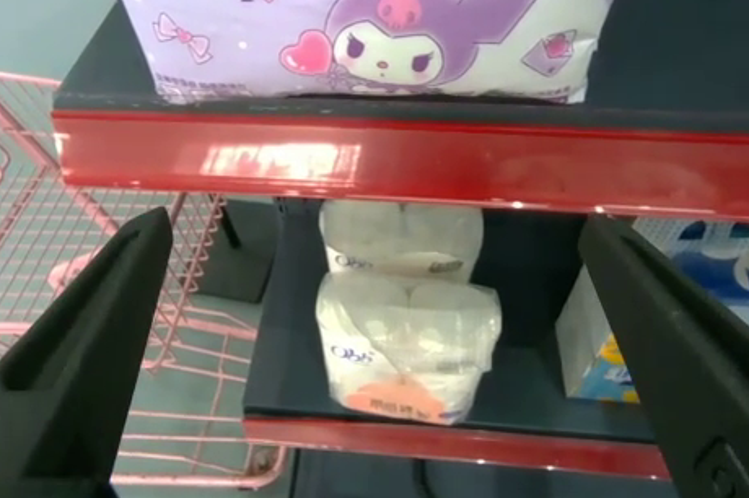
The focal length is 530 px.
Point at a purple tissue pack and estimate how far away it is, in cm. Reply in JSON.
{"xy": [262, 23], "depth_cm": 20.4}
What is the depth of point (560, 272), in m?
0.67
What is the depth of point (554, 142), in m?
0.24
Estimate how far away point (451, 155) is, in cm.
24.4
